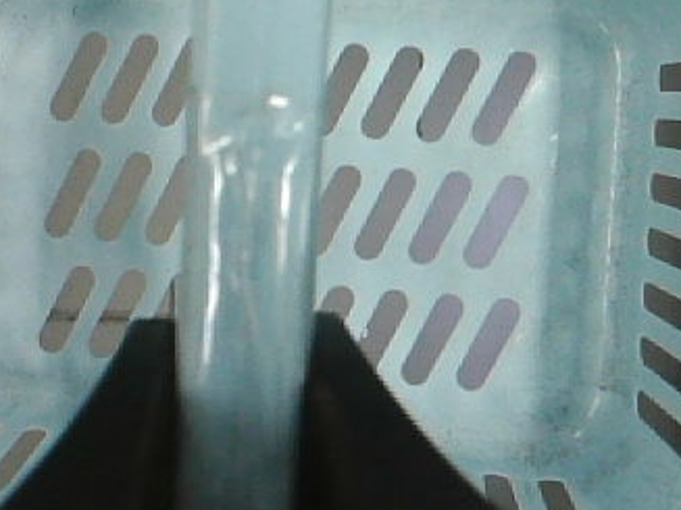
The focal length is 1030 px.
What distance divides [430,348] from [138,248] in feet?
0.335

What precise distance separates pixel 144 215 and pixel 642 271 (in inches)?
6.20

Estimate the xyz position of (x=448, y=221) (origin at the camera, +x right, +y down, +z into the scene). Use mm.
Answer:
(35, -11, 343)

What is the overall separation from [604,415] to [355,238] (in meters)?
0.093

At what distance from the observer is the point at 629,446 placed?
31.7 cm

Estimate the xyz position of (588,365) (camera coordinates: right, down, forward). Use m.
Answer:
(0.077, 0.034, 0.343)

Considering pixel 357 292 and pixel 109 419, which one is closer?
pixel 109 419

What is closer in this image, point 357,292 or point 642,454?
point 642,454

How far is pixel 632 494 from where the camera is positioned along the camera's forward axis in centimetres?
30.1

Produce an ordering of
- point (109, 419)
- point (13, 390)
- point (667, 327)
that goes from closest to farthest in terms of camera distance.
point (109, 419)
point (667, 327)
point (13, 390)

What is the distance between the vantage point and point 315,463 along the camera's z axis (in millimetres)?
98

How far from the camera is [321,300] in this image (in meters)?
0.346

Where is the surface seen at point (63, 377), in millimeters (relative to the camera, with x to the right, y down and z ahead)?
(-93, 41, 345)

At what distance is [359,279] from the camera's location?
0.345m

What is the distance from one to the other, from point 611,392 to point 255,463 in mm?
256

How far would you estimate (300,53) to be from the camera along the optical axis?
9.3 centimetres

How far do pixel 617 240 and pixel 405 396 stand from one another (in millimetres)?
84

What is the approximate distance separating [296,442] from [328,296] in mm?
243

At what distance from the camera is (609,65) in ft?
1.083

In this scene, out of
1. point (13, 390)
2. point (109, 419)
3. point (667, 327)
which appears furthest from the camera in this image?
point (13, 390)

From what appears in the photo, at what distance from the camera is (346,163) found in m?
0.337

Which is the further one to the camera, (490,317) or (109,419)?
(490,317)

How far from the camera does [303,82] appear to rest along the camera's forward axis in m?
0.093
